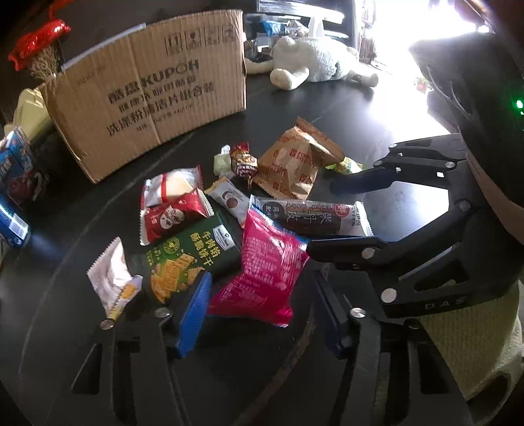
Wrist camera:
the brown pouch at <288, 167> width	0.051 meters
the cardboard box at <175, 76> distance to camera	0.159 meters
